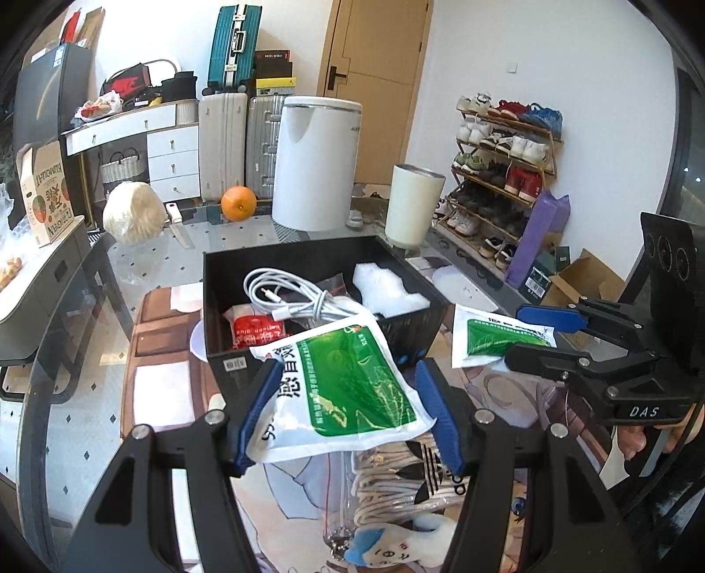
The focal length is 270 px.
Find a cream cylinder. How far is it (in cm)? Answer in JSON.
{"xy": [417, 187], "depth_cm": 37.2}
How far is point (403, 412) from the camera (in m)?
0.096
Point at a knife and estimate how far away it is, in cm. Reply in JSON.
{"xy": [177, 227], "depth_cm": 40.0}
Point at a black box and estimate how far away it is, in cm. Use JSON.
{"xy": [410, 335], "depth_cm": 20.0}
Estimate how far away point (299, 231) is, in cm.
44.7
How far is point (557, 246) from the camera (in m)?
1.128
